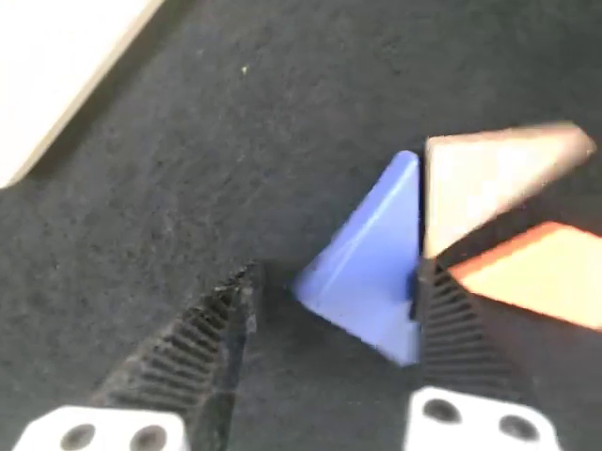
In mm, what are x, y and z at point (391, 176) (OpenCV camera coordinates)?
(21, -13, 107)

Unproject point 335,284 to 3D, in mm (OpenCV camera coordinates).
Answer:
(7, 16, 114)

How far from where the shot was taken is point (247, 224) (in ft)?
0.371

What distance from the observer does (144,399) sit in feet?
0.268

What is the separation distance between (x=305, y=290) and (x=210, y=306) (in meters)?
0.027

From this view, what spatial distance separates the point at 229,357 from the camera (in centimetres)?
9.7

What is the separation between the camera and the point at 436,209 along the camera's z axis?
0.111 metres

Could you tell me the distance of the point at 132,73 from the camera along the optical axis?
9.8 centimetres

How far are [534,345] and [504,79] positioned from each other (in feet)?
0.271

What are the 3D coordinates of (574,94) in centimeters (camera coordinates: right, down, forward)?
(6.6, -3.3, 10.7)

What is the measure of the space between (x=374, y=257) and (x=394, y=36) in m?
0.054

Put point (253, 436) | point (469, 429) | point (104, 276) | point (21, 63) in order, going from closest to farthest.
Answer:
point (469, 429), point (21, 63), point (104, 276), point (253, 436)

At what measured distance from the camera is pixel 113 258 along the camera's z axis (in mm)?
114

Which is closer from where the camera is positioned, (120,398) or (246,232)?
(120,398)

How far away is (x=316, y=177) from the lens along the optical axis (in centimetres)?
10.9

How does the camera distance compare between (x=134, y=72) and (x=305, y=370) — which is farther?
(x=305, y=370)

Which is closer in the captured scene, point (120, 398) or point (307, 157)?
point (120, 398)

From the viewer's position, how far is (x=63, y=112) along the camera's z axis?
97 millimetres

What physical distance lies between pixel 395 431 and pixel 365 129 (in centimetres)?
10.1

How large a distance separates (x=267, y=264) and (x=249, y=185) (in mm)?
23

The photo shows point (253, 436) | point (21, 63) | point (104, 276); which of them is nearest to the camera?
point (21, 63)

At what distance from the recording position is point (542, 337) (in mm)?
133

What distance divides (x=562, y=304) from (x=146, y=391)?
0.109 meters
